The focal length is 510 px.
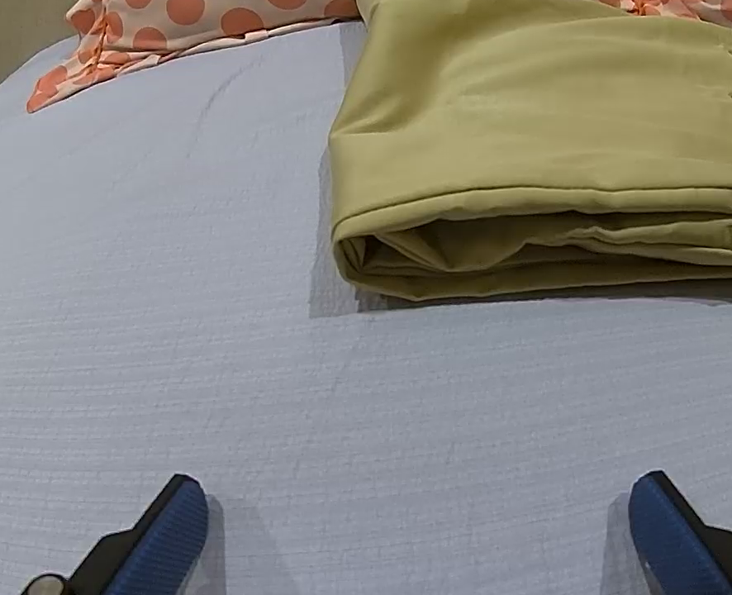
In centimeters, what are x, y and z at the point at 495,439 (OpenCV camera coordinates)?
(3.1, 3.4, 11.7)

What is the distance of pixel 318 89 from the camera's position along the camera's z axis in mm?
253

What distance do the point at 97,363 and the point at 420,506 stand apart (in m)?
0.11

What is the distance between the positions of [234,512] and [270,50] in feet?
0.94

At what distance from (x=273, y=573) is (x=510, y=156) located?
13.1 centimetres

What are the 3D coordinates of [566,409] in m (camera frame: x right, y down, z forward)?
(0.051, 0.028, 0.121)

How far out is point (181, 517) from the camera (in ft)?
0.31

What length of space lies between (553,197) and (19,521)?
173 millimetres

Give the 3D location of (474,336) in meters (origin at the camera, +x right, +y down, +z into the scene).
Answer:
(0.030, 0.011, 0.138)

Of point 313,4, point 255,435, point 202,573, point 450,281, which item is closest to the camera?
point 202,573

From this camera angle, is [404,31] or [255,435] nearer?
[255,435]

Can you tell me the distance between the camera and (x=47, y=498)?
0.11m

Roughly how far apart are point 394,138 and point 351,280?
68 millimetres

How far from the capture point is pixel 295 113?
0.24 metres

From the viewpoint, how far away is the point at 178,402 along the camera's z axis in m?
0.13

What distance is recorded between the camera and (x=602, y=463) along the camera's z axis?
0.359 feet

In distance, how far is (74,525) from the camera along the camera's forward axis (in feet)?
0.35

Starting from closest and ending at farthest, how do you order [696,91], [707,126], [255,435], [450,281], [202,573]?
[202,573] < [255,435] < [450,281] < [707,126] < [696,91]

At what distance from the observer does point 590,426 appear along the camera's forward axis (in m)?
0.12

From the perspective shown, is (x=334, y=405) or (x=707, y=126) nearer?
(x=334, y=405)

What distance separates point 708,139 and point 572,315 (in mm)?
109

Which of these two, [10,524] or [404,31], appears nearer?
[10,524]

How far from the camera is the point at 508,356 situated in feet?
0.44
